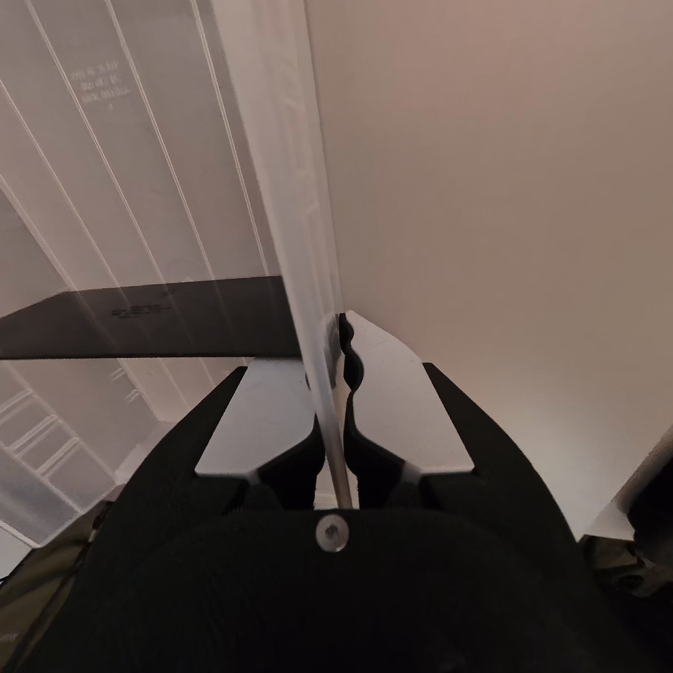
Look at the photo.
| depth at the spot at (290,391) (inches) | 3.4 |
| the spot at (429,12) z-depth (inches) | 3.9 |
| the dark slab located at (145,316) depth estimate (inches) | 5.3 |
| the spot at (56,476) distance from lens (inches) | 7.4 |
